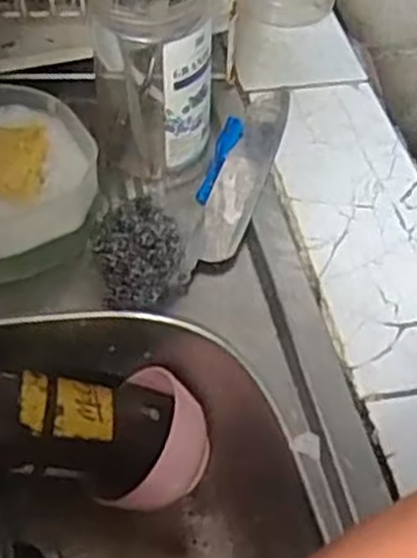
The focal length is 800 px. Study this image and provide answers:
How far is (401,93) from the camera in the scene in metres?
1.185

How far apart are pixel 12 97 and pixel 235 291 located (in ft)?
0.755

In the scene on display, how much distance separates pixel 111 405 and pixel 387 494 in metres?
0.191

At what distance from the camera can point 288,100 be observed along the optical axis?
70.6cm

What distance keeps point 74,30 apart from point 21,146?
16.0cm

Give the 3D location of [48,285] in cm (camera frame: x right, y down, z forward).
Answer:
(-11.7, 0.4, 58.6)

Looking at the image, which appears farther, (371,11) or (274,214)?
(371,11)

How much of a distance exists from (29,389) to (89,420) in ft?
0.151

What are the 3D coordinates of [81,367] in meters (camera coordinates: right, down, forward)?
(-0.098, 0.066, 0.624)

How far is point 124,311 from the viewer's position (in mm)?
576

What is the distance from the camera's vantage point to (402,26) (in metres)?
1.078

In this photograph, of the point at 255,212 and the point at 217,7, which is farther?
the point at 217,7

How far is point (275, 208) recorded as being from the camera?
0.631 meters

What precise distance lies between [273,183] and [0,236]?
226 millimetres

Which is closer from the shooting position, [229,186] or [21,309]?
[21,309]

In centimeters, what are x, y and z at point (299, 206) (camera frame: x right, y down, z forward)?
(7.1, -5.7, 62.8)

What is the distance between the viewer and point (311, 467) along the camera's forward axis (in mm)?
520

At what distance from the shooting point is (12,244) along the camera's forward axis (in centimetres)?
54.7

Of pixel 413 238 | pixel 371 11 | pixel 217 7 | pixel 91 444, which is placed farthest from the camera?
pixel 371 11

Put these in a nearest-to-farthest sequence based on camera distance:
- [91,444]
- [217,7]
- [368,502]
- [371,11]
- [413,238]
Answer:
[368,502] < [91,444] < [413,238] < [217,7] < [371,11]

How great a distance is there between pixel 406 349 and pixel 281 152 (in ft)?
0.642

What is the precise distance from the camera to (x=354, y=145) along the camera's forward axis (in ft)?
2.218

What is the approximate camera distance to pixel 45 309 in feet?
1.895
